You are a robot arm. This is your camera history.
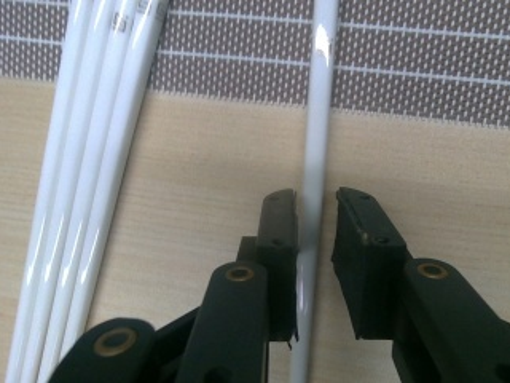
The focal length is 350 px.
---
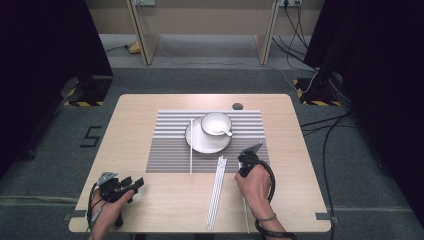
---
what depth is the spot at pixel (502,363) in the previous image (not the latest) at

44 mm

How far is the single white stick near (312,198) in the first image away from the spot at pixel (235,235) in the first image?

31 mm

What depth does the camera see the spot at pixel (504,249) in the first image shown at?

102 mm

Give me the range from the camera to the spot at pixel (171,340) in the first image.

63 mm

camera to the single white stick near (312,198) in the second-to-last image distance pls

107 mm

